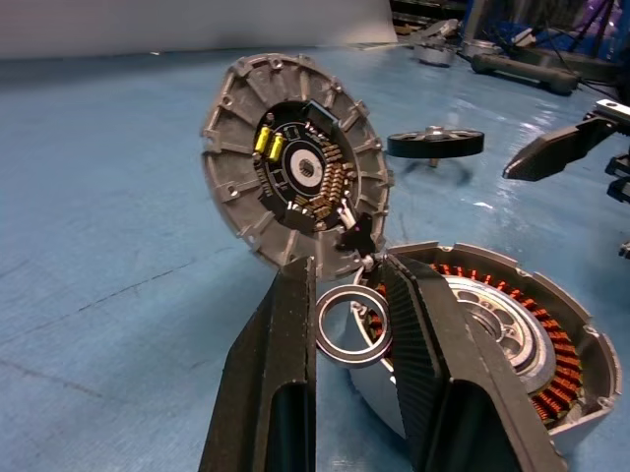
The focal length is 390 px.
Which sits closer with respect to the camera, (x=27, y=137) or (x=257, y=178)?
(x=257, y=178)

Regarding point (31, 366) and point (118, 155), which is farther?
point (118, 155)

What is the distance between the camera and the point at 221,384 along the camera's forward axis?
0.065 metres

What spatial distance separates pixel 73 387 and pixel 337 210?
0.116m

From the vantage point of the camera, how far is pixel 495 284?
16.9 centimetres

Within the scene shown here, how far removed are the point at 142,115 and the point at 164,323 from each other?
273mm

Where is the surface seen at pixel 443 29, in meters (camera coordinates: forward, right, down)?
(0.828, 0.283, -0.462)

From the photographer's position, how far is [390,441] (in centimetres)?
13.1

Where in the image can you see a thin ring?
[346,359]

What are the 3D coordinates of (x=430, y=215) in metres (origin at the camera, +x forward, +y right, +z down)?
(0.268, 0.082, -0.017)

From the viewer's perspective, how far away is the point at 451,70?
82.7cm

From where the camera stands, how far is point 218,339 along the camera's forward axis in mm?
157

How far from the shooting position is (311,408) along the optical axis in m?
0.063

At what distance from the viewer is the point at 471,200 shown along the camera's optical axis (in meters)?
0.299

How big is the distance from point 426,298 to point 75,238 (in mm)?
190

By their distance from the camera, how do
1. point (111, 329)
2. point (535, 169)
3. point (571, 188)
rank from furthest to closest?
point (571, 188)
point (535, 169)
point (111, 329)

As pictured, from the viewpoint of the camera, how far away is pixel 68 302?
163 millimetres

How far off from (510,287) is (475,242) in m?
0.085
